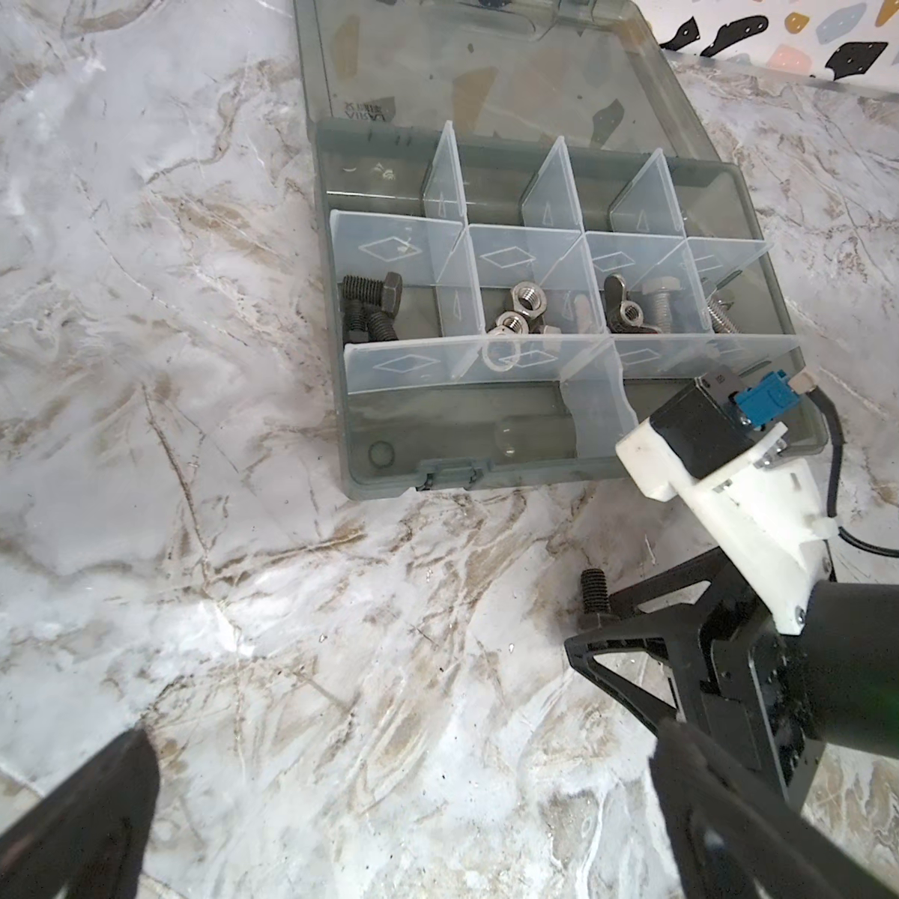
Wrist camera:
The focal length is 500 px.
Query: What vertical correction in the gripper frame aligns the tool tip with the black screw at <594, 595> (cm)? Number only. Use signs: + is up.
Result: -10.1
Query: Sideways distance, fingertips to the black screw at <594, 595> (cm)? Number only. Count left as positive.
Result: -10.4
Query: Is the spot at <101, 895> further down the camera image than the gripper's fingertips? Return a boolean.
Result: True
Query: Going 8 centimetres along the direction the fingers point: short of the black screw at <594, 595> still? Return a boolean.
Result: True
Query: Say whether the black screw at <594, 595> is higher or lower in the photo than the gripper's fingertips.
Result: Higher
